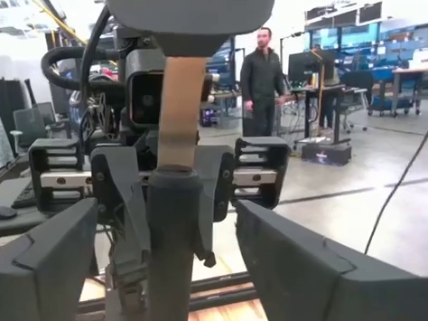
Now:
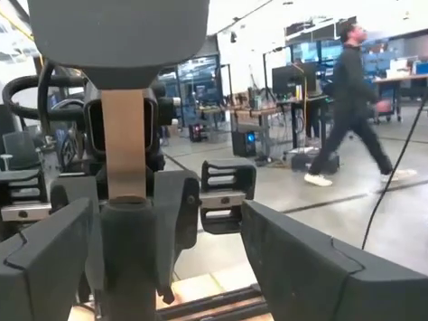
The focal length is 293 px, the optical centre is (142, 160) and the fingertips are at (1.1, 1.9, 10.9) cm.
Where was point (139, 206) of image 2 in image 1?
[186, 174]
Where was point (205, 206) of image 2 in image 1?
[235, 182]
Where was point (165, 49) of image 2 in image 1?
[231, 18]
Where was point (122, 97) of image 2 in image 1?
[187, 65]
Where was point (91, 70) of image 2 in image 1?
[164, 36]
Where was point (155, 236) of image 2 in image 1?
[199, 204]
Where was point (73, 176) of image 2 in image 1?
[113, 146]
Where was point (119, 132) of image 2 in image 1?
[177, 100]
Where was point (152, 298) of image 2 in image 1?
[189, 266]
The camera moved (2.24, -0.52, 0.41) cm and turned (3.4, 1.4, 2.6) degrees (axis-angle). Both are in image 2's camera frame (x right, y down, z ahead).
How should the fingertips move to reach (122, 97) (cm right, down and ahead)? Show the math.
Match in image 1: (187, 65)
Lens distortion: small
Without the rotation = (187, 65) rotated by (-3.4, -1.4, -2.6) degrees = (175, 82)
Disparity in x = 175 - 122 = 53 px
Pixels from centre = 175 - 142 = 33 px
Depth = (focal length × move right - pixels from centre × move ahead) / disparity = (293 × 2.24 - 33 × 0.41) / 53 = (656.32 - 13.53) / 53 = 642.79 / 53 = 12.1 cm
Right of the camera = (x - centre x) × depth / focal length = (122 - 142) × 12.1 / 293 = -0.8 cm
Down from the camera = (y - centre y) × depth / focal length = (97 - 160) × 12.1 / 293 = -2.6 cm
Offset = (right, down, depth) - fingertips = (-0.8, -2.6, 12.1) - (1.1, 1.9, 10.9) = (-1.9, -4.5, 1.2) cm
Between the fingers? no
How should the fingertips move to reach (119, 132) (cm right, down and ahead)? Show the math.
Match in image 1: (177, 100)
Lens distortion: small
Without the rotation = (177, 100) rotated by (-3.4, -1.4, -2.6) degrees = (167, 117)
Disparity in x = 167 - 119 = 48 px
Pixels from centre = 167 - 142 = 25 px
Depth = (focal length × move right - pixels from centre × move ahead) / disparity = (293 × 2.24 - 25 × 0.41) / 48 = (656.32 - 10.25) / 48 = 646.07 / 48 = 13.5 cm
Right of the camera = (x - centre x) × depth / focal length = (119 - 142) × 13.5 / 293 = -1.1 cm
Down from the camera = (y - centre y) × depth / focal length = (132 - 160) × 13.5 / 293 = -1.3 cm
Offset = (right, down, depth) - fingertips = (-1.1, -1.3, 13.5) - (1.1, 1.9, 10.9) = (-2.2, -3.2, 2.6) cm
Between the fingers? no
